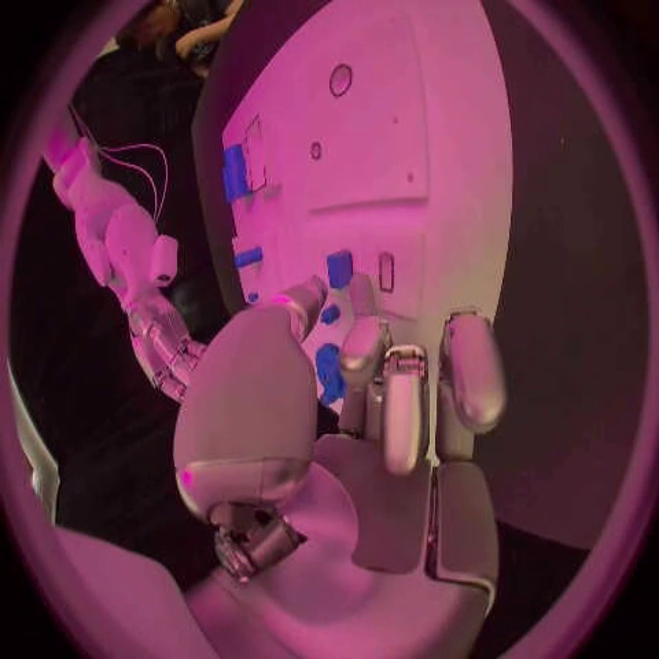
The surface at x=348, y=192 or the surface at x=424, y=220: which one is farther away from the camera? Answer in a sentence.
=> I think the surface at x=348, y=192.
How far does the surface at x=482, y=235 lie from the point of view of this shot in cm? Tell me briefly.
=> 8.0 centimetres.
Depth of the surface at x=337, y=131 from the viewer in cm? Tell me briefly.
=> Roughly 11.0 centimetres.
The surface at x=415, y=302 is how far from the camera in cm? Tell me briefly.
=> 12.3 centimetres or so.
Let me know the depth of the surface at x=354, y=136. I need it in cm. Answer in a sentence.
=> It's roughly 10.3 centimetres from the lens.
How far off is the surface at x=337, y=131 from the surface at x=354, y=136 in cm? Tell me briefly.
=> Roughly 1.8 centimetres.
